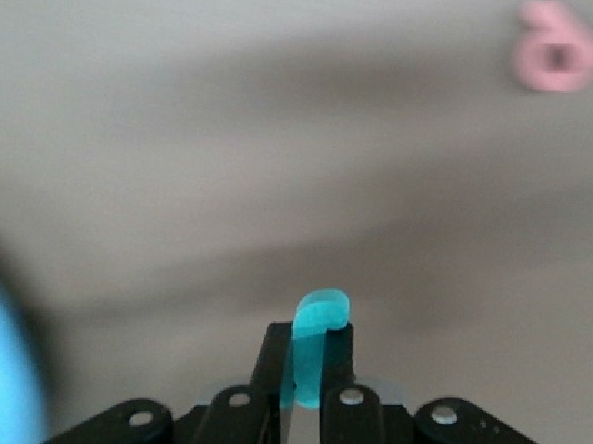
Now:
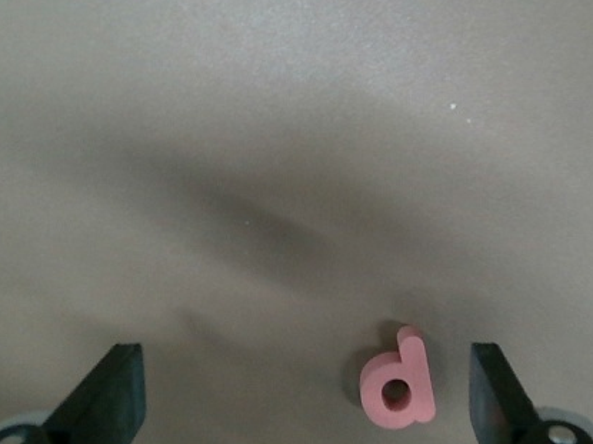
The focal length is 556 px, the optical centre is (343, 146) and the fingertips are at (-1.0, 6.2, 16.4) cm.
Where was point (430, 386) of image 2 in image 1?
[588, 34]
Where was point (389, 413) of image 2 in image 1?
[562, 76]
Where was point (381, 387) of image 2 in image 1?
[546, 58]
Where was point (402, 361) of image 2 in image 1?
[549, 26]
